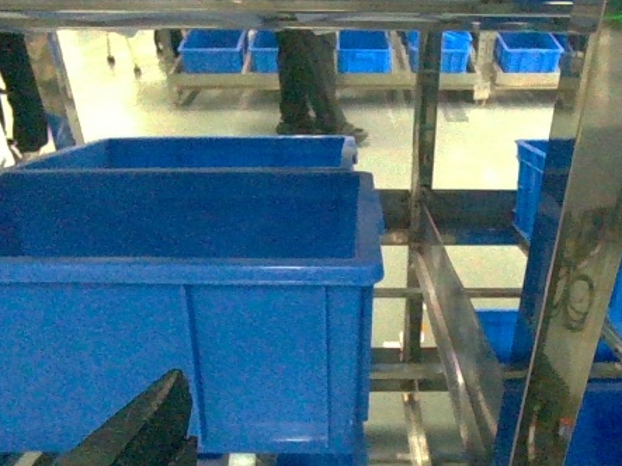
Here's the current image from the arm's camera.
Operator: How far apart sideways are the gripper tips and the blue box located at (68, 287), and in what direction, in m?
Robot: Laterally, the blue box located at (68, 287) lies away from the gripper tips by 0.228m to the left.
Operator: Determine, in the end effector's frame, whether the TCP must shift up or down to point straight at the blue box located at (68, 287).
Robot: In the gripper's frame, the vertical direction toward the blue box located at (68, 287) is down.
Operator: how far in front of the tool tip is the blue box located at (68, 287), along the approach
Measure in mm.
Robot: Along the gripper's pointing direction, the blue box located at (68, 287) lies ahead of the fingertips by 262mm.
